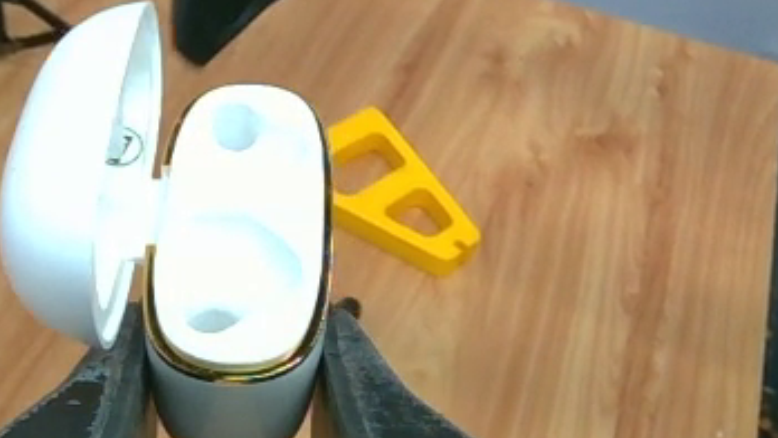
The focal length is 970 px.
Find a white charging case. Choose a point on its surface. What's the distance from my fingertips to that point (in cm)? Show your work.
Where the fingertips would meet: pixel (238, 325), depth ≈ 14.9 cm
White charging case: pixel (220, 224), depth ≈ 12.4 cm
Ahead = object depth - fingertip depth = 12.4 - 14.9 = -2.5 cm
Right of the fingertips ≈ -0.2 cm
Down from the fingertips ≈ -1.6 cm
Total distance = sqrt(ahead^2 + right^2 + down^2) = sqrt((-2.5)^2 + (-0.2)^2 + (-1.6)^2) = 3.0 cm
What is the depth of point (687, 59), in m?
0.733
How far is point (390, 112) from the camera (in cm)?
66.2
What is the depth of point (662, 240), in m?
0.594
